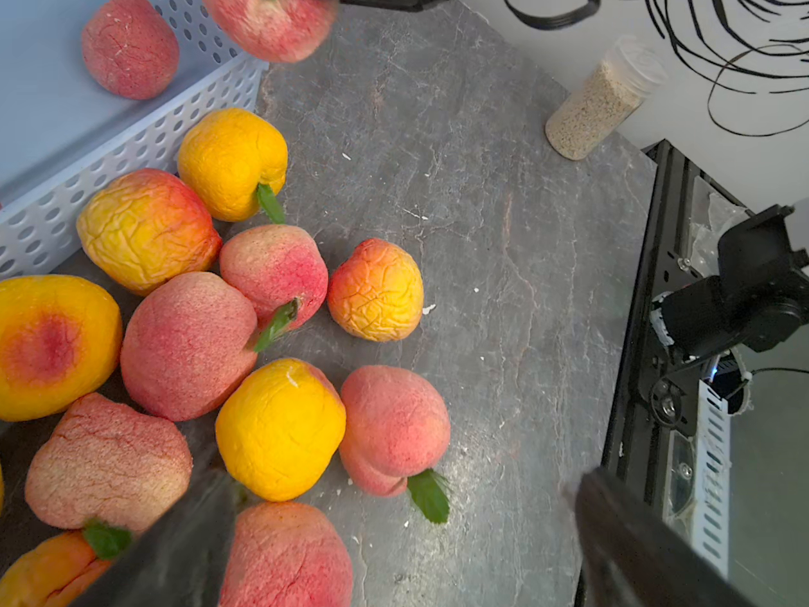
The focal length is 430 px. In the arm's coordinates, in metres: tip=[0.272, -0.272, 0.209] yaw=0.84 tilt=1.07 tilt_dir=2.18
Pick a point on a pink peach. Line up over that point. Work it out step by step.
Pink peach: pixel (288, 565)
Going straight down, the gripper lands at: (287, 510)
Offset right in the picture ≈ 0.000 m
Offset up in the picture ≈ -0.021 m
Picture right, in the arm's axes = (cos(yaw), sin(yaw)) = (cos(0.84), sin(0.84)) = (0.667, 0.745)
Picture up, in the arm's axes = (-sin(yaw), cos(yaw)) = (-0.745, 0.667)
Move = offset right × picture right + offset up × picture up = 0.000 × (0.667, 0.745) + (-0.021) × (-0.745, 0.667) = (0.016, -0.014) m
Goal = tip + move = (0.272, -0.272) + (0.016, -0.014) = (0.288, -0.286) m
Length of the move = √(0.016² + (-0.014)²) = 0.021 m
Lined up already (within 0.02 m)? 0.021 ≥ 0.02, so no
